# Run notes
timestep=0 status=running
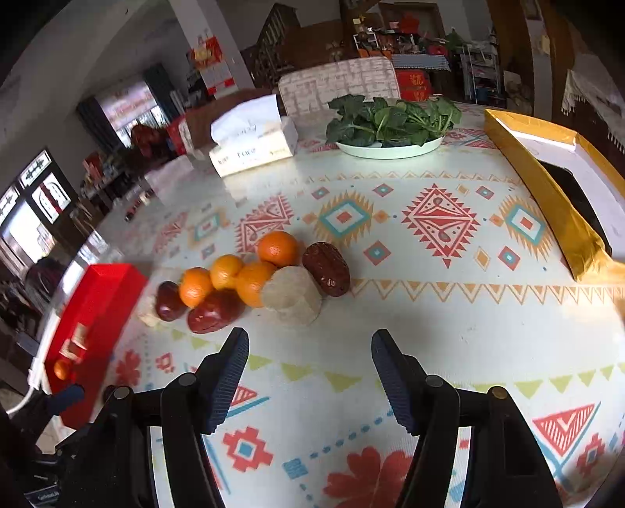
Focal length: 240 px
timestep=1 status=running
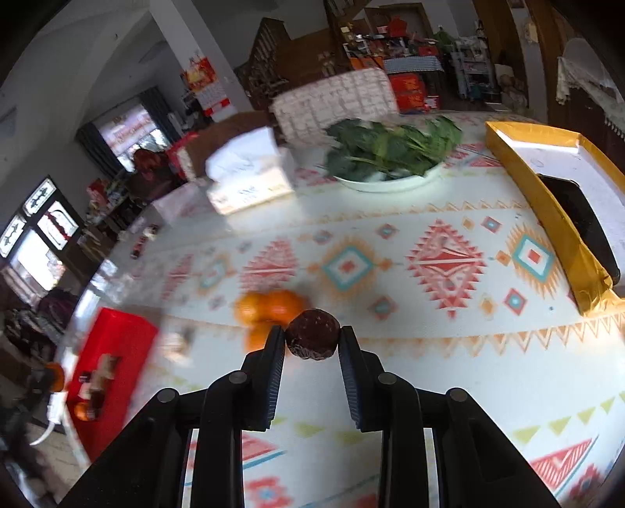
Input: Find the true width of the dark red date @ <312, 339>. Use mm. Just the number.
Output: 26
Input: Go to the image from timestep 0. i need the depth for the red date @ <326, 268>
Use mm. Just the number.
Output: 156
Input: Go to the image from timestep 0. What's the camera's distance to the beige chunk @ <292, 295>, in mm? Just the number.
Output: 143
